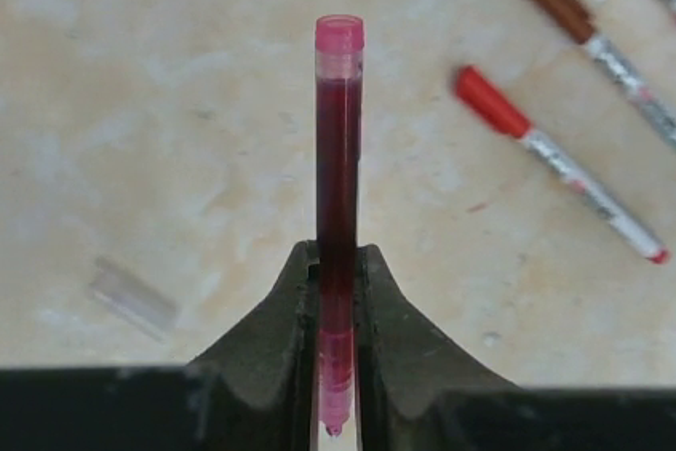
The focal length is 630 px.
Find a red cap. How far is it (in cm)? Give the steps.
Pixel: (473, 88)
Edge pixels: (457, 73), (521, 136)
Span in the image = √((521 − 457)² + (136 − 73)²) = 90 px
Actual span ≈ 4.2 cm
Distance from the camera = focal length × actual span ÷ span in the image = 630 × 4.2 ÷ 90 = 29.4 cm
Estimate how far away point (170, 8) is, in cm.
26.3
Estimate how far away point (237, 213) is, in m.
0.281
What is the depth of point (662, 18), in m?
0.297
